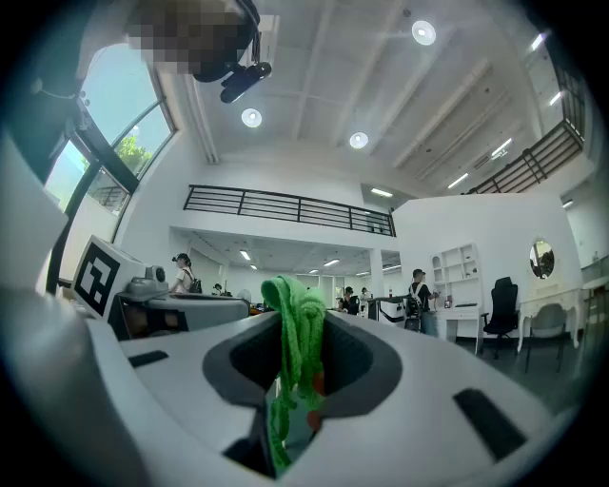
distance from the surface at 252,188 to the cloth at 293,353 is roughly 3.4 m
